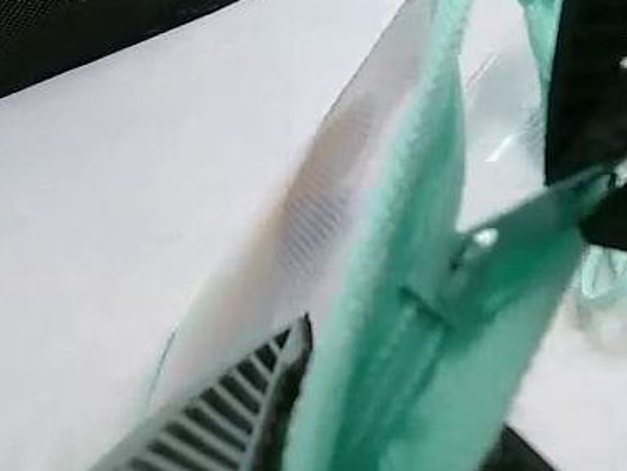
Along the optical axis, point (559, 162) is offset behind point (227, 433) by 0.02 m.
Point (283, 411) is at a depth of 0.11 m.
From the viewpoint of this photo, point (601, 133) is 0.12 m away.
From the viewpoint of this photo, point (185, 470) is 0.09 m away.
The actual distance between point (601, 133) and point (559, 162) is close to 0.01 m.
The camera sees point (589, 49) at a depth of 0.11 m.
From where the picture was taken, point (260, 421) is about 0.10 m away.
